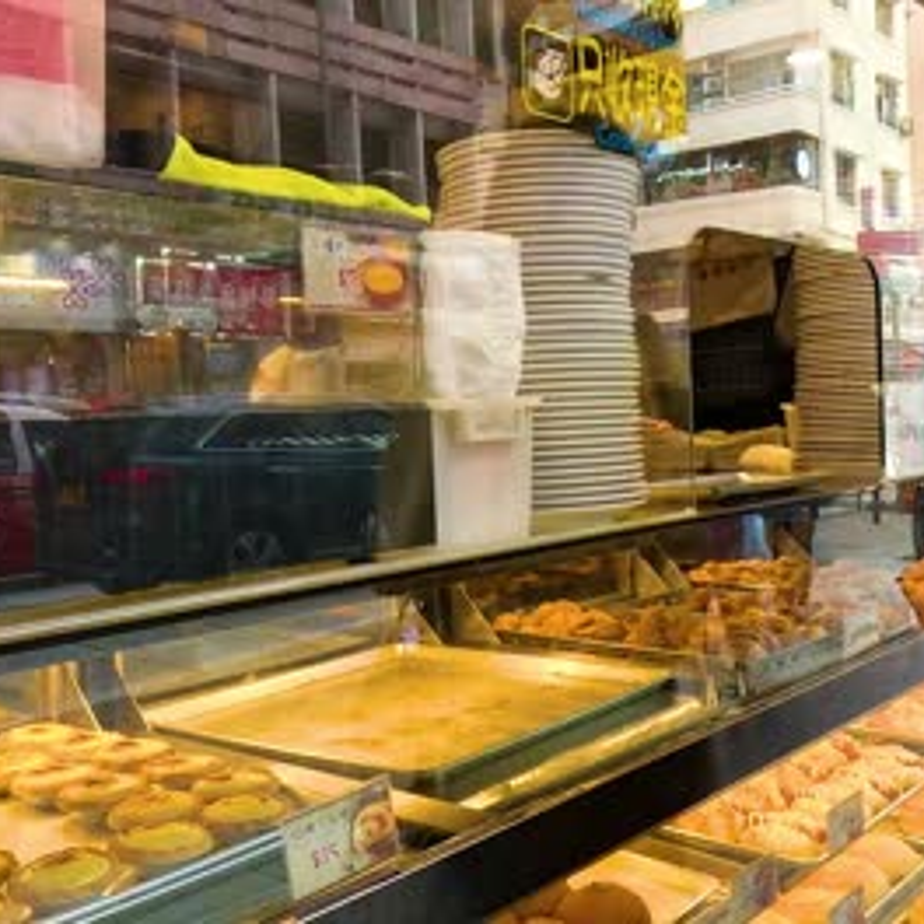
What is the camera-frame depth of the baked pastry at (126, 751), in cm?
126.9
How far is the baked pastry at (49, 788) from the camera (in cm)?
118.1
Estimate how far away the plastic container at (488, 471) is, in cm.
142.7
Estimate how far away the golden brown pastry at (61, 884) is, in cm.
96.4
